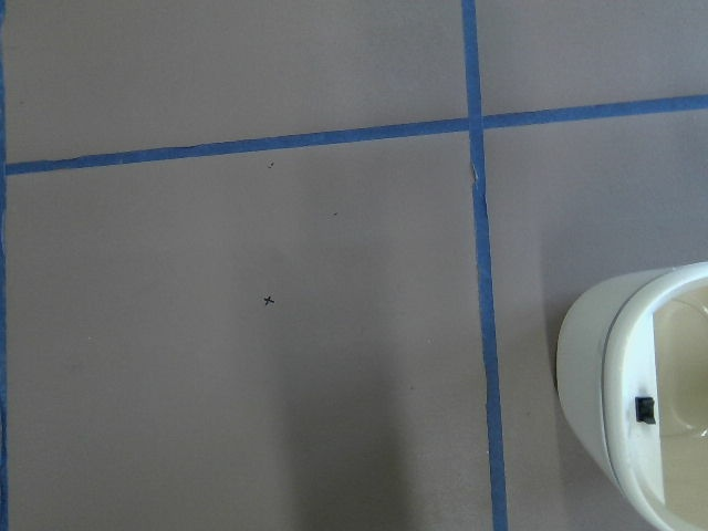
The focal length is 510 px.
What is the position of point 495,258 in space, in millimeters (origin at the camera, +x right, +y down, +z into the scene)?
(103, -4, 380)

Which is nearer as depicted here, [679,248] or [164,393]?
[679,248]

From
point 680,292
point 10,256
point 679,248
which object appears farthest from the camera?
point 10,256

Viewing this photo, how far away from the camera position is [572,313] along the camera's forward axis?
338mm

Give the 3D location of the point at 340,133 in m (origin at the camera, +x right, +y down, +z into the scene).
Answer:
(-0.012, -0.102, 0.400)

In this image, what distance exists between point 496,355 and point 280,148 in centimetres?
23.0

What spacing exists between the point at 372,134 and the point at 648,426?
267 mm

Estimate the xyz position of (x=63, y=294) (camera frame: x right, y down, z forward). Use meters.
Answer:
(-0.245, 0.026, 0.428)

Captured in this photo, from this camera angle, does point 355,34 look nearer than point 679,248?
No

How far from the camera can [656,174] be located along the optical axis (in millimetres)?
366

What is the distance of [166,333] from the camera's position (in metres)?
0.414

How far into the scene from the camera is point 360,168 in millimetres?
397

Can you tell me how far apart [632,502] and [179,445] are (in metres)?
0.321

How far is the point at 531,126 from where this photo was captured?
379 mm

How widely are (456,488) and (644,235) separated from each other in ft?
0.750

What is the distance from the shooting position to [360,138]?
1.304 ft

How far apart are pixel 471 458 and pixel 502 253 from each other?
0.153m

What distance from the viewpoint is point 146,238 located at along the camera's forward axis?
1.377 feet

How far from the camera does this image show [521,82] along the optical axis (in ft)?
1.253

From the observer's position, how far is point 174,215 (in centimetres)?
41.7

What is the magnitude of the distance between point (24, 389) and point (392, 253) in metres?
0.330

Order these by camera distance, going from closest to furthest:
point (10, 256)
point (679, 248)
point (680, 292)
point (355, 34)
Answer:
1. point (680, 292)
2. point (679, 248)
3. point (355, 34)
4. point (10, 256)
